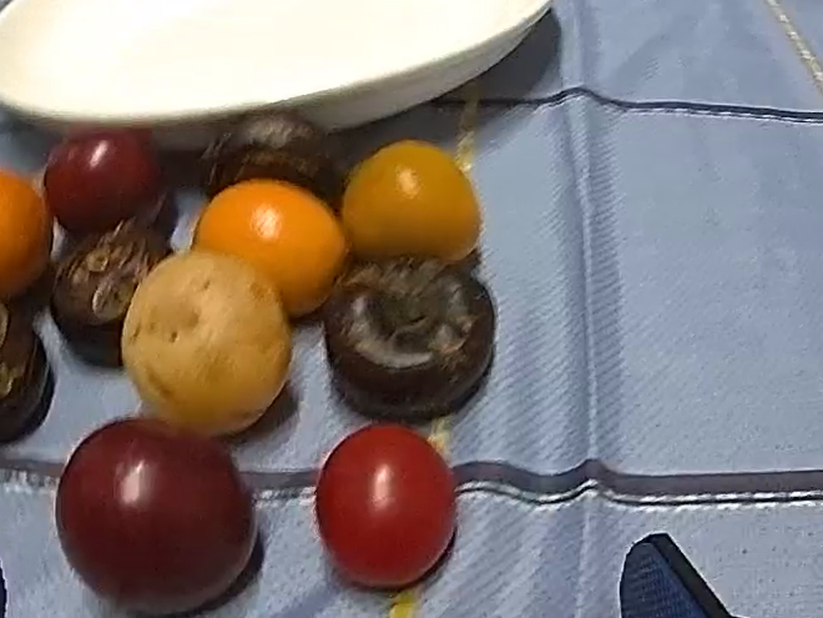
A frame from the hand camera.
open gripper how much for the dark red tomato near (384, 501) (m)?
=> 0.027 m
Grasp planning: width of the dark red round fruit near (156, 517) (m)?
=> 0.039 m
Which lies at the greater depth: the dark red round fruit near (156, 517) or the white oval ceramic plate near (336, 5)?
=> the white oval ceramic plate
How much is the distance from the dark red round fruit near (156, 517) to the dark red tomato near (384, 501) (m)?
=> 0.042 m
